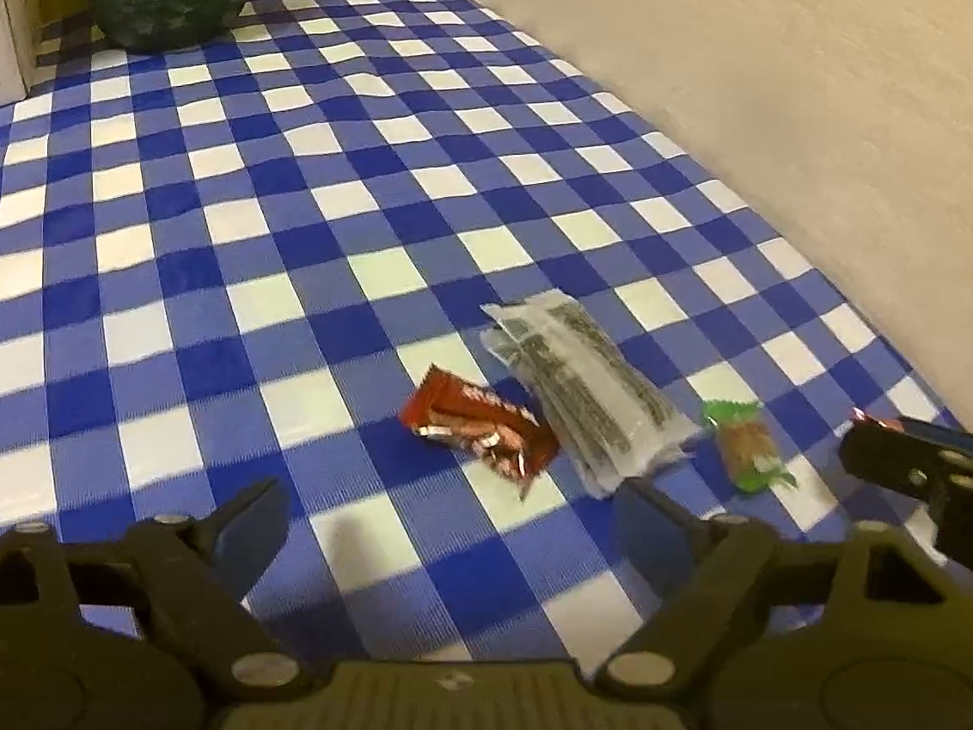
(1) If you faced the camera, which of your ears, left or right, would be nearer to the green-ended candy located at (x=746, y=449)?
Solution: Left
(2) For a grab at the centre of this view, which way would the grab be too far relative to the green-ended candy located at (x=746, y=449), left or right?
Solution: Left
